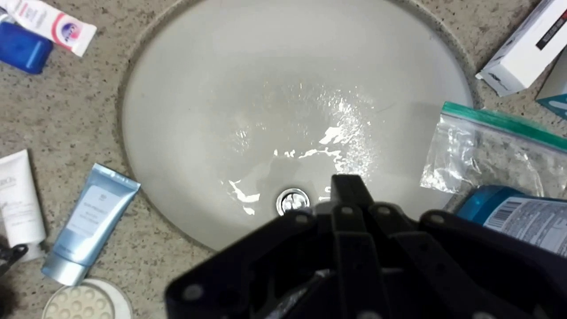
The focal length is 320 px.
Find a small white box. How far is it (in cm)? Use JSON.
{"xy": [536, 42], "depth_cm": 34.9}
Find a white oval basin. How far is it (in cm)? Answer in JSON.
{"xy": [288, 91], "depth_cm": 37.8}
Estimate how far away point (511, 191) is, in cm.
33.1
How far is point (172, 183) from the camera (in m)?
0.371
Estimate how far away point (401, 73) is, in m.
0.388
